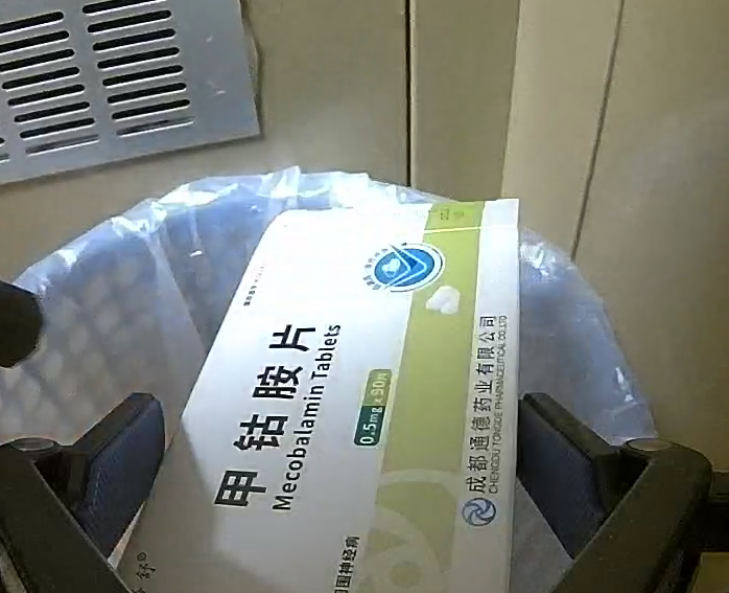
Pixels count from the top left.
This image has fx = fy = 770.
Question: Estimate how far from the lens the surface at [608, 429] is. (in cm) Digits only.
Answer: 23.8

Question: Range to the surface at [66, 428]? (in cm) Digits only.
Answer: 30.1

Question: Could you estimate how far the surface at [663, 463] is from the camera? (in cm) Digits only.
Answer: 9.1

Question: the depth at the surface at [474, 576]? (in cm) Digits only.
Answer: 11.0

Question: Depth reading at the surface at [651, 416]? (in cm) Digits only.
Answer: 23.1

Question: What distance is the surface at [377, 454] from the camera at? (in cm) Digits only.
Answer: 13.0

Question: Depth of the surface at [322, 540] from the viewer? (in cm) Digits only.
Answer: 11.9

